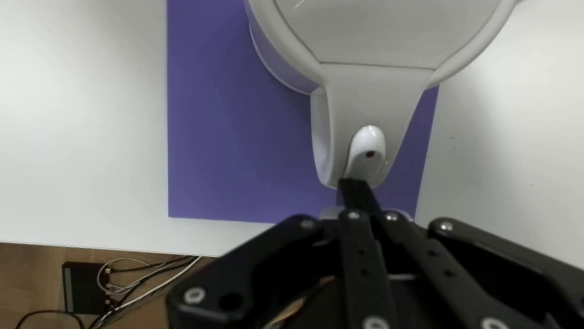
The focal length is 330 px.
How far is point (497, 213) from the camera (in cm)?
36.4
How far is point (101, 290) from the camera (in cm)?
113.8
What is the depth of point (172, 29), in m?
0.299
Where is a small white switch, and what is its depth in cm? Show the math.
Location: (368, 144)
Endpoints: (348, 151), (385, 159)
Size in pixels = √((385 - 348)² + (159 - 151)²) = 38 px
Physical size ≈ 1.8 cm
Depth = focal length · physical size / size in pixels = 330 · 1.8 / 38 = 15.6 cm
